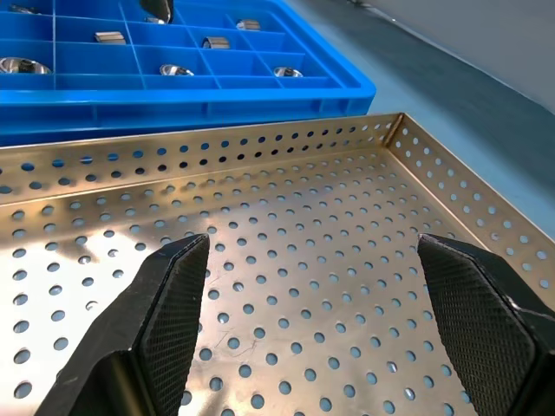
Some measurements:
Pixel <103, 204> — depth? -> around 0.215 m
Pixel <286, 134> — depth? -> around 0.266 m
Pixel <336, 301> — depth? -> around 0.205 m
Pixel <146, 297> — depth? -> around 0.066 m
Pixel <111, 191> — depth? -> around 0.223 m
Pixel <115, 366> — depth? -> around 0.057 m
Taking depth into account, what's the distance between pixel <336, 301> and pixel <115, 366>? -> around 0.164 m
